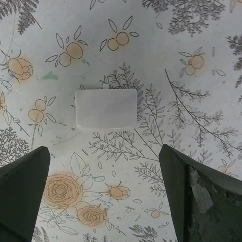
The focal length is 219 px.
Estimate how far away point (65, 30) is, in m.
0.158
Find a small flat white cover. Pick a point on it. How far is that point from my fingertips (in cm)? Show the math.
Where the fingertips would meet: pixel (104, 150), depth ≈ 14.9 cm
Small flat white cover: pixel (105, 108), depth ≈ 17.3 cm
Ahead = object depth - fingertip depth = 17.3 - 14.9 = 2.4 cm
Right of the fingertips ≈ 0.1 cm
Down from the fingertips ≈ -3.0 cm
Total distance = √(ahead² + right² + down²) = √(2.4² + 0.1² + (-3.0)²) = 3.8 cm
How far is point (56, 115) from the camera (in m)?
0.181
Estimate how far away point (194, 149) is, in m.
0.195
